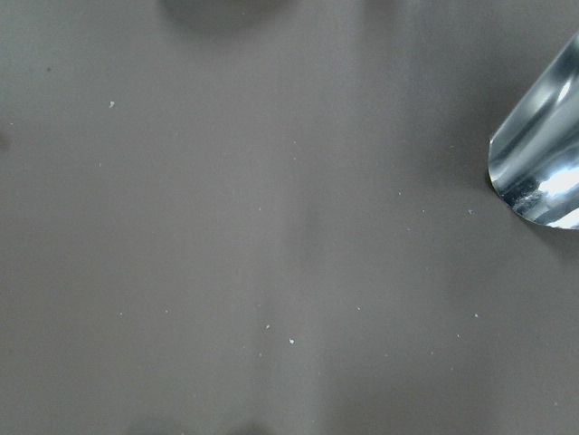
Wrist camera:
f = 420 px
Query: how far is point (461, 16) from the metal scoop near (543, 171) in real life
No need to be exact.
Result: approx. 0.12 meters
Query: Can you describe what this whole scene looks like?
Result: The view is mostly a plain, dull grey surface dotted with tiny pale specks. A shiny, curved piece of metal comes in from the right edge, and soft dark shadows or blurs appear along the top and bottom.
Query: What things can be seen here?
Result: A shiny curved metal piece, a grey surface, small pale specks
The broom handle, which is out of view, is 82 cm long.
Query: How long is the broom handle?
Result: 82 cm
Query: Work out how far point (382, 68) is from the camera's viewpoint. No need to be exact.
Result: approx. 0.29 meters
